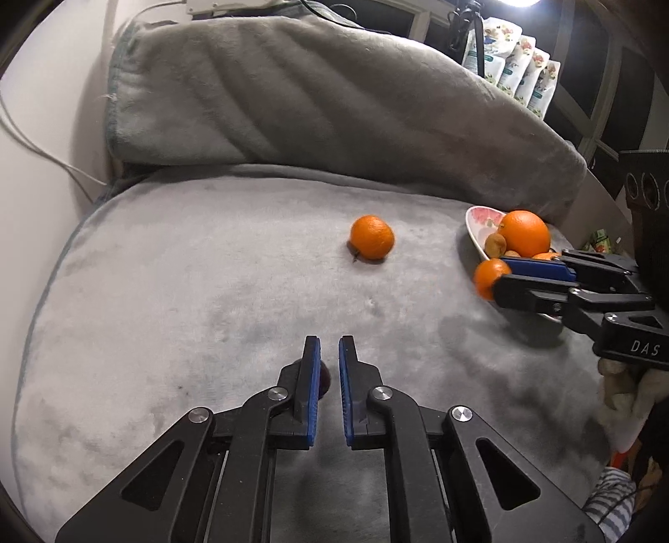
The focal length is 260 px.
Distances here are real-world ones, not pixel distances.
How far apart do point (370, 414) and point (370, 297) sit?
0.116m

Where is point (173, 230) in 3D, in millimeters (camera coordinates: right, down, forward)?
(-135, -40, 191)

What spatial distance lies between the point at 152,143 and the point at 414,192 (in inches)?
13.03

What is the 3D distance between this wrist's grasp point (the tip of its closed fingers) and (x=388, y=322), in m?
0.059

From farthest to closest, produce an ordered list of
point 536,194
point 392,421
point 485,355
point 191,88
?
point 536,194 → point 191,88 → point 485,355 → point 392,421

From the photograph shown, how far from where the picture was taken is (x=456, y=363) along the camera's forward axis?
0.156 m

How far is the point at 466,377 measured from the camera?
149mm

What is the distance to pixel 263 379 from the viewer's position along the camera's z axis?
130mm

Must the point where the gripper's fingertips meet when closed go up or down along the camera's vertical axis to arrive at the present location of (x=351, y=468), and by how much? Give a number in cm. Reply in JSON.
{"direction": "down", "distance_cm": 6.1}

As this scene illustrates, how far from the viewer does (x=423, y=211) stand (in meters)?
0.290

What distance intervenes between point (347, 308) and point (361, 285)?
2.5 cm

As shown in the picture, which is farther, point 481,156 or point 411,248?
point 481,156

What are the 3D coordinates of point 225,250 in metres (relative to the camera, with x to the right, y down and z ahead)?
(-0.081, -0.021, 0.188)

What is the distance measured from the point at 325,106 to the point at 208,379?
261mm

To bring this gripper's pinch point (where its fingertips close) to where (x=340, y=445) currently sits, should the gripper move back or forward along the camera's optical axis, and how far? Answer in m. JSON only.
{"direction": "back", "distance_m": 0.020}

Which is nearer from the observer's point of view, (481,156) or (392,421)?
(392,421)

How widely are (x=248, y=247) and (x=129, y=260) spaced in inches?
4.05

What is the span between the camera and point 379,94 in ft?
0.710

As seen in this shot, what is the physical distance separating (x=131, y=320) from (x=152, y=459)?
0.121 meters

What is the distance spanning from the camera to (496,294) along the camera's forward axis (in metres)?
0.118

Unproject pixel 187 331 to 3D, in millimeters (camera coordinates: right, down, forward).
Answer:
(-86, 33, 137)

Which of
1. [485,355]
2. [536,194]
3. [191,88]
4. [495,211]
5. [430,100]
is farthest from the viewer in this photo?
[536,194]

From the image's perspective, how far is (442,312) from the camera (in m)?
0.187

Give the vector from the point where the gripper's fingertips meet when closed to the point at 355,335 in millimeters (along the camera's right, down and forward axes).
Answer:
(17, 2, 30)

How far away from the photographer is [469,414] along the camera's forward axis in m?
0.065

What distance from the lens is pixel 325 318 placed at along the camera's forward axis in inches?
6.52
